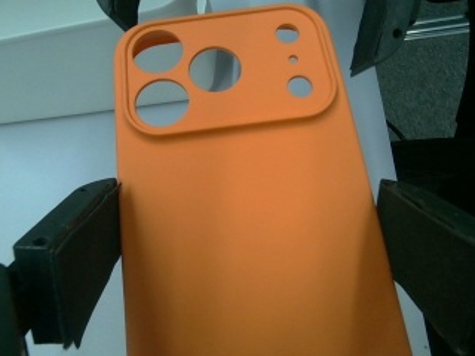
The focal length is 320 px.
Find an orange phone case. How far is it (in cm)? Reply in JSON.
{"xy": [257, 275], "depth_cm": 8.1}
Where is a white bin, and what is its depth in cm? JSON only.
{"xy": [23, 70], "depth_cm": 25.9}
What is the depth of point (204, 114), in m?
0.09
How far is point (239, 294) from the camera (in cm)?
8.0
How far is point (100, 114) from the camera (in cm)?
30.8
